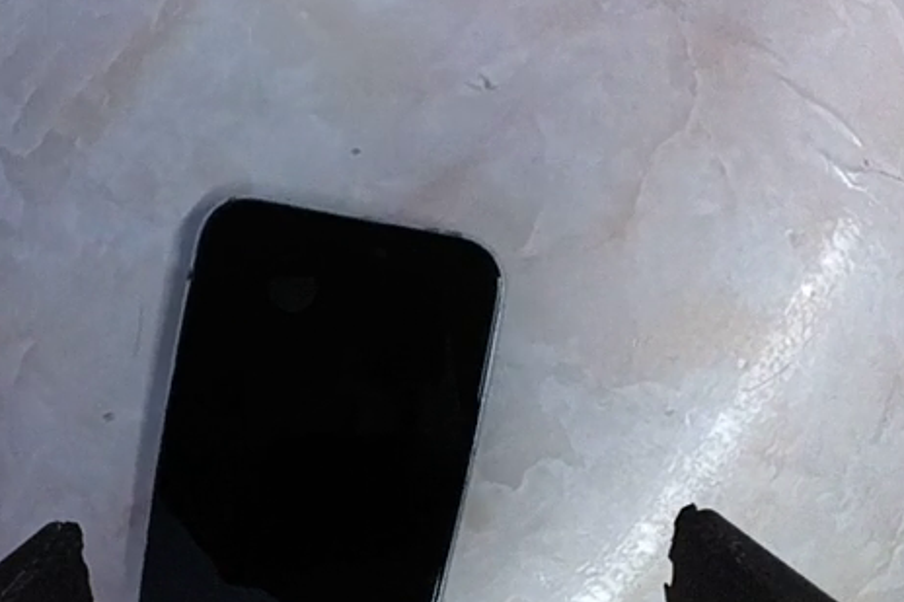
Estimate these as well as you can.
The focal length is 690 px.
what depth is the phone located at (332, 363) at
In mm, please. Tell me briefly.
I'd say 150 millimetres.
By how much, and which way, is the phone located at (332, 363) off to the side of the gripper (mm)? Tell me briefly.
Estimate: 9 millimetres left.
